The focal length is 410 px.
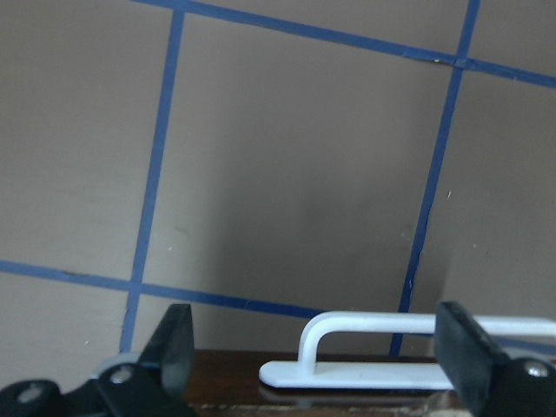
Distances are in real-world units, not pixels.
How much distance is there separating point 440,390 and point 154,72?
0.311 m

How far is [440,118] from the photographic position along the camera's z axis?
35.8 centimetres

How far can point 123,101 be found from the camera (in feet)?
1.119

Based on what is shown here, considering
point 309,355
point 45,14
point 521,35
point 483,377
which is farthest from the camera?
point 521,35

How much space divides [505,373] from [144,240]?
310 millimetres

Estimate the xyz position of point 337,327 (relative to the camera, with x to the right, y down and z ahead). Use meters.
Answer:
(0.028, 0.064, 0.215)

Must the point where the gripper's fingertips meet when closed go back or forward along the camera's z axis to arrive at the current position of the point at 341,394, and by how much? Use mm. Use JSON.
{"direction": "forward", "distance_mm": 40}

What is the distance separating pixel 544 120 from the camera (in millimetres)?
363

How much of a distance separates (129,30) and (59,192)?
14.8 centimetres

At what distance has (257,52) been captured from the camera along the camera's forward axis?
34.4 cm

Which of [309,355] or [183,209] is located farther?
[183,209]

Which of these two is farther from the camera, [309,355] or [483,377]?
[309,355]

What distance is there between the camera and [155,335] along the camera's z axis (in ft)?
0.393

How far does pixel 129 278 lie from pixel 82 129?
0.435ft

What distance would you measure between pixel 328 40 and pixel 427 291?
24.0cm

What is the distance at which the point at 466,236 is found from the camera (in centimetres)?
36.9

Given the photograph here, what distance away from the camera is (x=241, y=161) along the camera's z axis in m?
0.351

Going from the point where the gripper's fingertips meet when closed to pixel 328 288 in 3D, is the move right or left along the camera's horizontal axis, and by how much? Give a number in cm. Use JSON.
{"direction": "right", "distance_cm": 2.8}

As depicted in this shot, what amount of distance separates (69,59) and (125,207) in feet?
0.426

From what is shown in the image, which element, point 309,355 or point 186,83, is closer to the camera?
point 309,355

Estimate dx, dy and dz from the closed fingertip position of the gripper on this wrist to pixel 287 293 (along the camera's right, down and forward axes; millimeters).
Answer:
(-10, 38, 205)

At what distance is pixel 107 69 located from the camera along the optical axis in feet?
1.109

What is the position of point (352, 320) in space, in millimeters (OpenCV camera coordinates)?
(36, 60, 216)

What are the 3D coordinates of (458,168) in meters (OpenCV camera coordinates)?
(0.155, -0.035, 0.363)

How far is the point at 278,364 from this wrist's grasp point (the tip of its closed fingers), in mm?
77

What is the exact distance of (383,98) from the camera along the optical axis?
353mm

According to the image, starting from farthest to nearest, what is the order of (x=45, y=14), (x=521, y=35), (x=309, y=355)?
1. (x=521, y=35)
2. (x=45, y=14)
3. (x=309, y=355)
